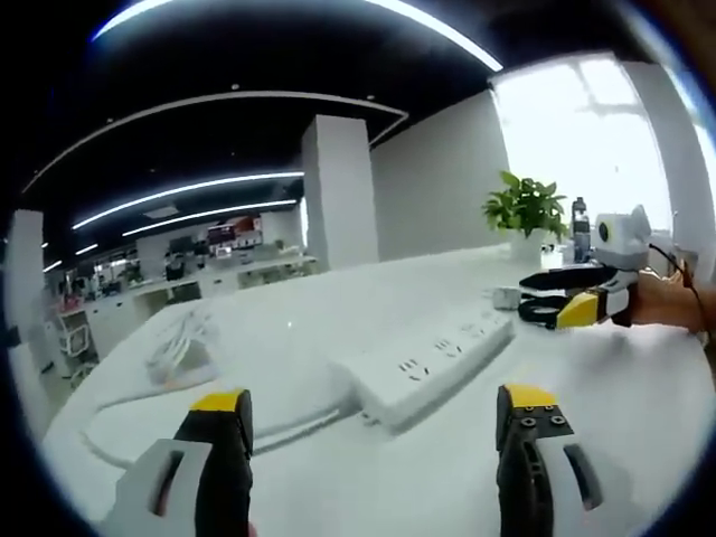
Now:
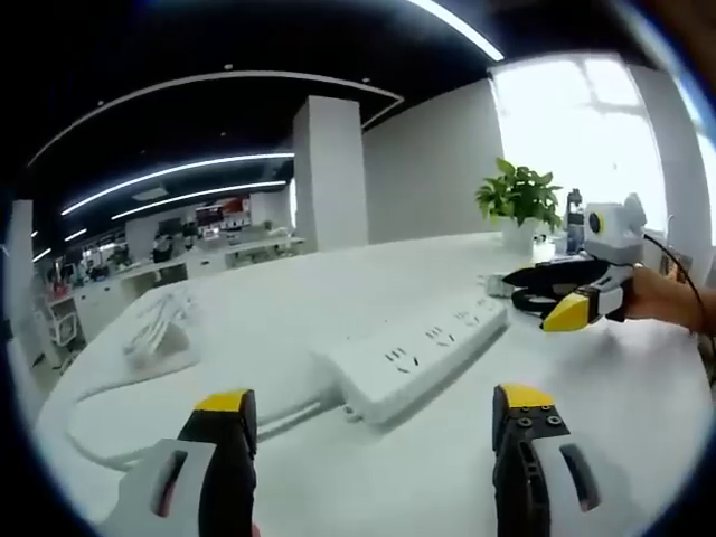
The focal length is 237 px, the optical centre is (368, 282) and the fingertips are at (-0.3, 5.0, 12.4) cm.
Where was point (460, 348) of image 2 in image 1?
[467, 358]
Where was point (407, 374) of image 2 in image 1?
[419, 381]
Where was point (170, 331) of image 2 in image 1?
[193, 347]
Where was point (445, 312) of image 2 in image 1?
[453, 326]
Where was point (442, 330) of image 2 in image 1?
[450, 342]
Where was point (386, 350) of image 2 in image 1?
[399, 361]
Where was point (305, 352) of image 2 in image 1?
[322, 365]
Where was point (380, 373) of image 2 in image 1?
[393, 379]
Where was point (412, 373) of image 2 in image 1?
[423, 380]
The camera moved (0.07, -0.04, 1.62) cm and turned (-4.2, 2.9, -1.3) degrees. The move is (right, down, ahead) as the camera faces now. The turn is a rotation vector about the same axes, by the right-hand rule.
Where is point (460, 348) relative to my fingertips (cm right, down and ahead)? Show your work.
Match in image 1: (467, 358)
Lens distortion: too large to triangulate
Depth ~ 16.8 cm
Right of the camera ~ 7.0 cm
Down from the camera ~ 5.1 cm
From the fingertips = (right, down, depth) - fingertips = (7.0, 5.1, 16.8) - (-0.3, 5.0, 12.4) = (7.3, 0.1, 4.4) cm
Between the fingers? no
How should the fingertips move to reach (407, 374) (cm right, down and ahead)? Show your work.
Match in image 1: (419, 381)
Lens distortion: too large to triangulate
Depth ~ 13.7 cm
Right of the camera ~ 2.4 cm
Down from the camera ~ 5.7 cm
From the fingertips = (right, down, depth) - fingertips = (2.4, 5.7, 13.7) - (-0.3, 5.0, 12.4) = (2.7, 0.7, 1.3) cm
Between the fingers? maybe
